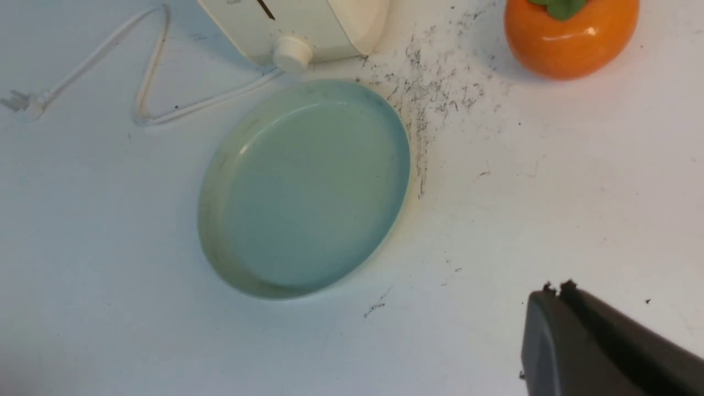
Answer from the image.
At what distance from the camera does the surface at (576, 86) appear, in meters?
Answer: 0.35 m
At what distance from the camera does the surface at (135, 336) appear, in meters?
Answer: 0.43 m
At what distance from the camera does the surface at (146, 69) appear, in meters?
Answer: 0.57 m
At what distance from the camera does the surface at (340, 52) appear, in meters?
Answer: 0.41 m
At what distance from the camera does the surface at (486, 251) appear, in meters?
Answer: 0.33 m
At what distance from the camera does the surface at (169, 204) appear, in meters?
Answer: 0.47 m
